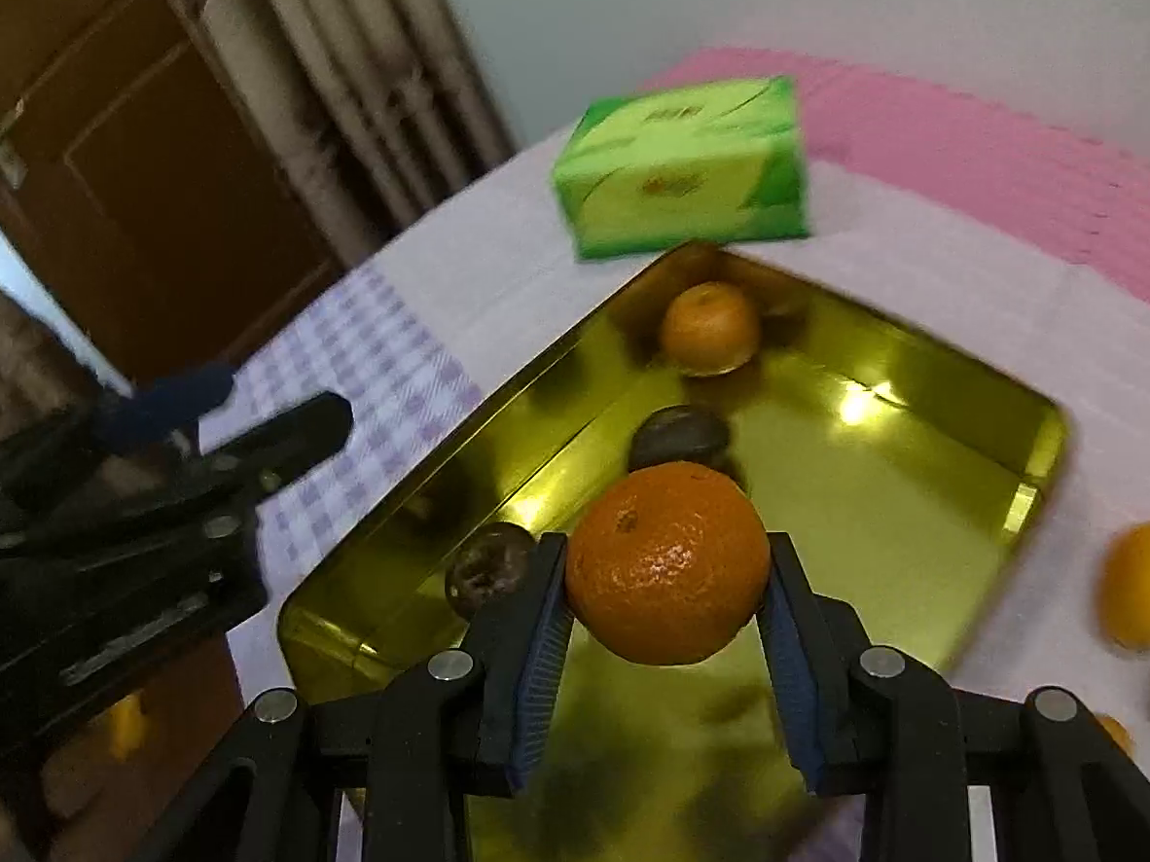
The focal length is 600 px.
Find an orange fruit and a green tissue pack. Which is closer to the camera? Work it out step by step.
Orange fruit: at (669, 555), depth ≈ 9.8 cm
Green tissue pack: at (707, 160), depth ≈ 27.5 cm
Depths: 9.8 < 27.5
Answer: orange fruit
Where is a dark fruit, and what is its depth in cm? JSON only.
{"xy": [485, 568], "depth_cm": 20.0}
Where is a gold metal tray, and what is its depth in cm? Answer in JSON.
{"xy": [902, 463], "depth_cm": 21.0}
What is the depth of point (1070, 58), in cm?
27.9
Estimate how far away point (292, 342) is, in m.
0.385
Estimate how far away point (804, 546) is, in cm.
20.2
